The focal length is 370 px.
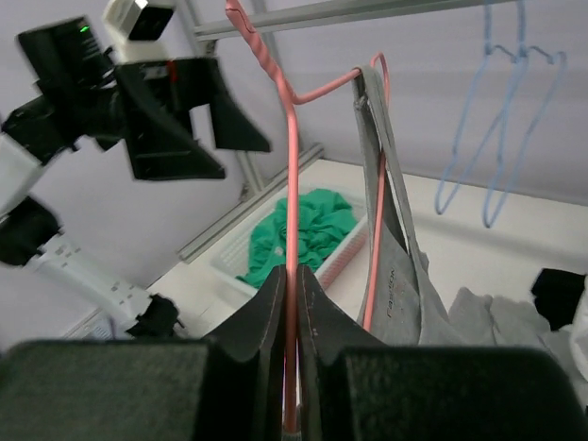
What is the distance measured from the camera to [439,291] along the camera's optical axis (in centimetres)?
71.1

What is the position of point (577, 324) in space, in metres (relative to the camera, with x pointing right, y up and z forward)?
(0.341, -0.125, 0.436)

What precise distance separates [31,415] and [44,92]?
442 mm

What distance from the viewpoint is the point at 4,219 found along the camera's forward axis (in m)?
0.53

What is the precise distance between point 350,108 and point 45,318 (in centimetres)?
95.0

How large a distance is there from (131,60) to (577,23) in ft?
2.43

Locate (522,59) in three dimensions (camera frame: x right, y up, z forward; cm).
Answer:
(44.3, 31.3, 71.2)

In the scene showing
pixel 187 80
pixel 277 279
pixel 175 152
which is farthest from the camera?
pixel 187 80

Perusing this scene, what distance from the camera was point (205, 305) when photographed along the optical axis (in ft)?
2.76

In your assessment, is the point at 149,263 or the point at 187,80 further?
the point at 149,263

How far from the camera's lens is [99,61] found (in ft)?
1.21

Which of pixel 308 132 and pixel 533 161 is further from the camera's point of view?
pixel 308 132

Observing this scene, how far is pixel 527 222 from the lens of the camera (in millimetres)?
793

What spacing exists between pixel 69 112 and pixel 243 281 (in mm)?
460

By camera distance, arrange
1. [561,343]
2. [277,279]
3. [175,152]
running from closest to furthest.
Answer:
1. [277,279]
2. [175,152]
3. [561,343]

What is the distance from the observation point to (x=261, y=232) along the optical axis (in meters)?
0.80

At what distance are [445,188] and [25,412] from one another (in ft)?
3.36

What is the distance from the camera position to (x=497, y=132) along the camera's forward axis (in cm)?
84.3

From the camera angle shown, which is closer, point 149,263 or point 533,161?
point 533,161

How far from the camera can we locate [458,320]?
0.64m

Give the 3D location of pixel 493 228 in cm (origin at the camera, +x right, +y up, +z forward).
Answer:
(43.9, -1.7, 80.6)

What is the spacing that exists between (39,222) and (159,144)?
1.189ft

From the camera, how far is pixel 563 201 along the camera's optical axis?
83.7 centimetres
